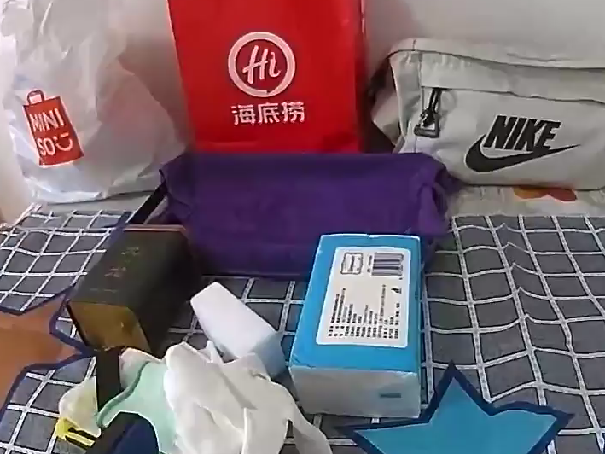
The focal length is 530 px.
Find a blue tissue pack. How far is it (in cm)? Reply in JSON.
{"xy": [358, 335], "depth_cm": 36.9}
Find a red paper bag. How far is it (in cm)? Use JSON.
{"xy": [268, 39], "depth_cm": 57.8}
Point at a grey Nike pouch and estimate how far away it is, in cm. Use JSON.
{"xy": [496, 112], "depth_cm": 60.4}
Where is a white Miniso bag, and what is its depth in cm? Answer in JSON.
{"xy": [88, 127], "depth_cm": 55.8}
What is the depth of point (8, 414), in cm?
36.2
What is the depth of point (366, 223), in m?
0.59
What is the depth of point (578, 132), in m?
0.61
